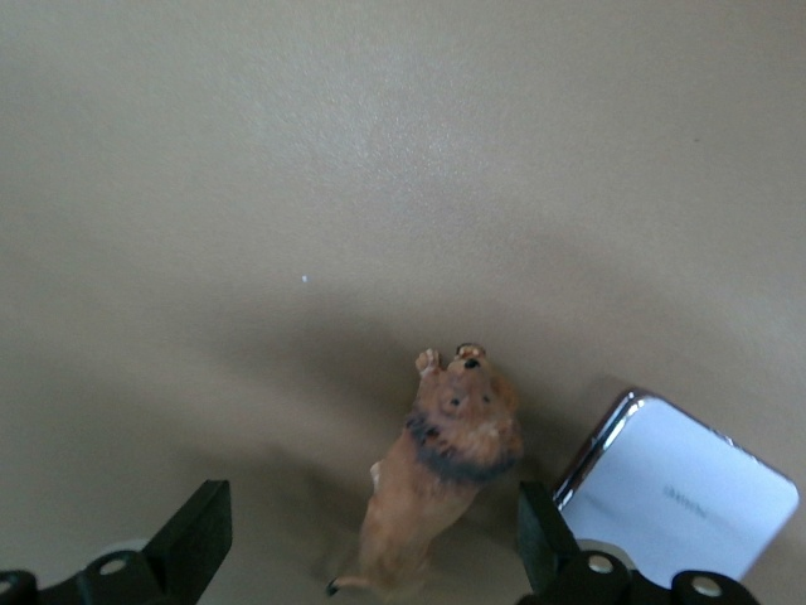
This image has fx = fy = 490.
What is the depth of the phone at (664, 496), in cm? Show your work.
Actual span ≈ 8.2 cm
Edge pixels: (585, 445), (758, 556)
Span in the image = √((758 - 585)² + (556 - 445)²) = 206 px
Distance from the camera = focal length · actual span / span in the image = 490 · 8.2 / 206 = 19.5 cm
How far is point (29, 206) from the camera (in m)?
0.191
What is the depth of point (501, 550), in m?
0.205
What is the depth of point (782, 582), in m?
0.206
